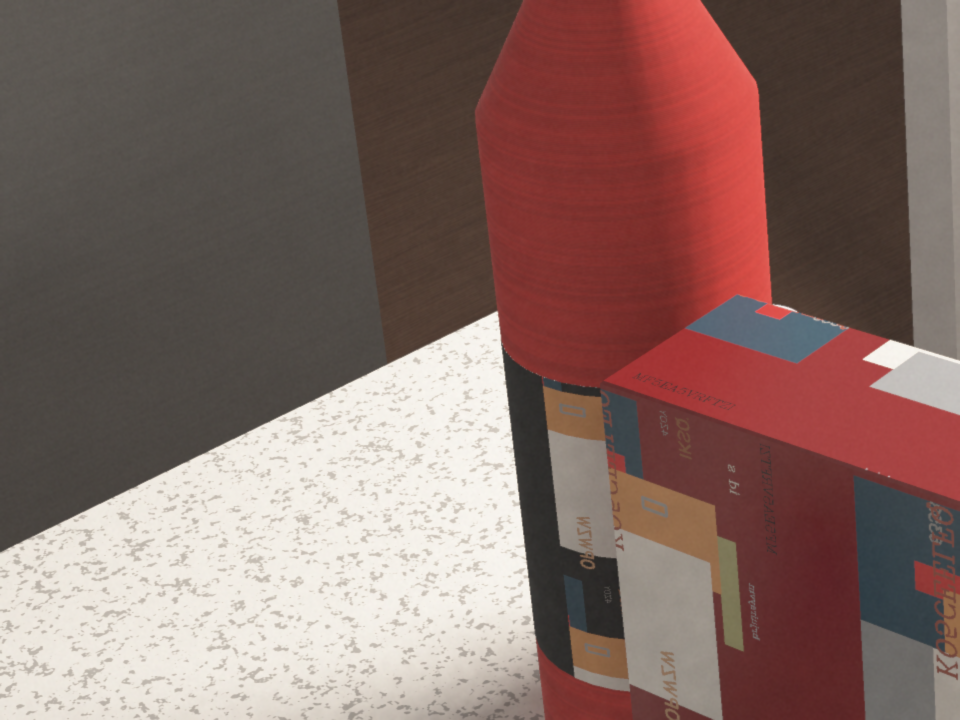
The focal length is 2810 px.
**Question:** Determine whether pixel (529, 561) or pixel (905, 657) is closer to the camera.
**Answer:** pixel (905, 657)

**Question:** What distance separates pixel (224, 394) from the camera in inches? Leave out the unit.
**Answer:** 54.9

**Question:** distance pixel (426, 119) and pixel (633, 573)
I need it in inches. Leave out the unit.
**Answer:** 120.8

